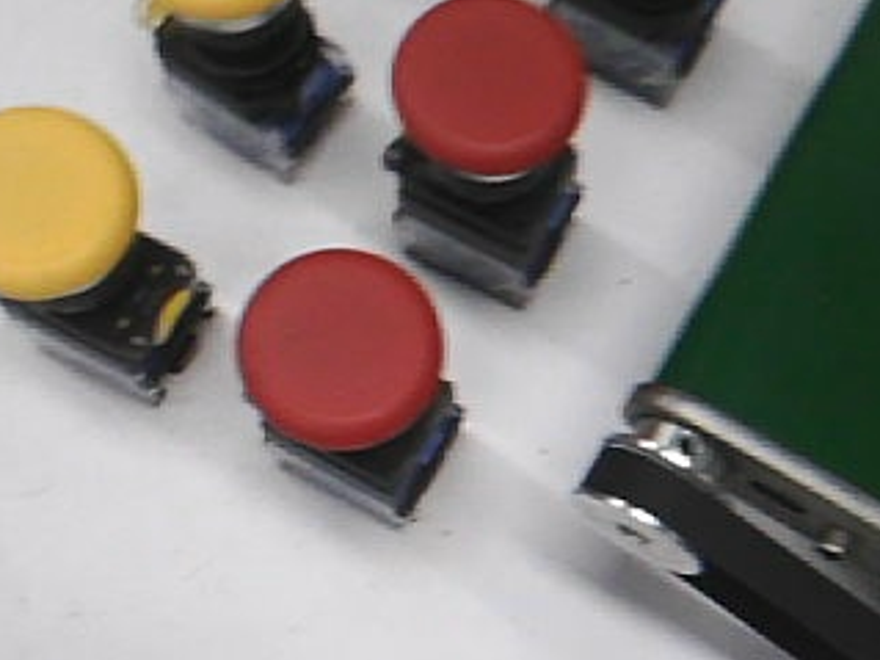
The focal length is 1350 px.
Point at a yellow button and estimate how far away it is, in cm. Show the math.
Pixel: (28, 189)
Opposite edges: (33, 109), (33, 299)
Size in the image = 299 - 109 = 190 px
Physical size ~ 3.7 cm
Distance = focal length * physical size / size in the image = 1350 * 3.7 / 190 = 26.3 cm
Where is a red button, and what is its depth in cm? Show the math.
Pixel: (489, 70)
Opposite edges: (393, 85), (586, 85)
Size in the image = 586 - 393 = 193 px
Physical size ~ 3.7 cm
Distance = focal length * physical size / size in the image = 1350 * 3.7 / 193 = 25.9 cm
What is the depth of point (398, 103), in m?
0.26
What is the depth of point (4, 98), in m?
0.34
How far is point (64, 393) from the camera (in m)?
0.32
